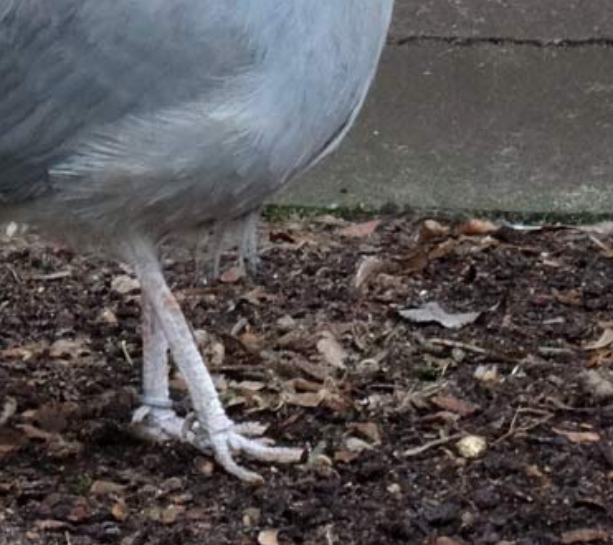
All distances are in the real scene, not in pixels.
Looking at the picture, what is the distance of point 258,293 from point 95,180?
3.01 feet

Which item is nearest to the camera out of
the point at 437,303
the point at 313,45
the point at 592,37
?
the point at 313,45

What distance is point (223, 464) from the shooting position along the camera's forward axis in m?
4.09

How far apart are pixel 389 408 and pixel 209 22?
92cm

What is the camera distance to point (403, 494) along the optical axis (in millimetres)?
3968

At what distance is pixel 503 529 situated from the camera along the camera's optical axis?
3849mm

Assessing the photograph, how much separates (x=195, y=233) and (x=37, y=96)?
0.44 m

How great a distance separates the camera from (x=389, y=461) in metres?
4.07

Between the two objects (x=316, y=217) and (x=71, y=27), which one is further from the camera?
(x=316, y=217)

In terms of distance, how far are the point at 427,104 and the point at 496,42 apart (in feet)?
1.24

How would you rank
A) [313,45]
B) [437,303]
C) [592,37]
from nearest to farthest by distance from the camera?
[313,45] → [437,303] → [592,37]

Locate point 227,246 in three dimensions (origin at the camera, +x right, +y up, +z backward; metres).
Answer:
(-0.15, 0.05, -4.32)

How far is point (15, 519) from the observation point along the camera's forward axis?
12.8 feet

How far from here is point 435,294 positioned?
4637mm

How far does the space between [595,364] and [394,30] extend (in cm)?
156

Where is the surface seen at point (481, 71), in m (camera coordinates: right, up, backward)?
(0.43, 0.49, -5.44)

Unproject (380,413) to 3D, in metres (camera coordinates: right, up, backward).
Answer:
(0.14, -0.27, -4.24)

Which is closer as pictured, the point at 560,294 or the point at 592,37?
the point at 560,294

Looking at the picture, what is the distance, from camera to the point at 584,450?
406 cm

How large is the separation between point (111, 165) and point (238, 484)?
0.65 metres

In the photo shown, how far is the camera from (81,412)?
4.33 metres

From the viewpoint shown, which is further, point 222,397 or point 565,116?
point 565,116

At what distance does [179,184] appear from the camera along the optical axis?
12.5 feet
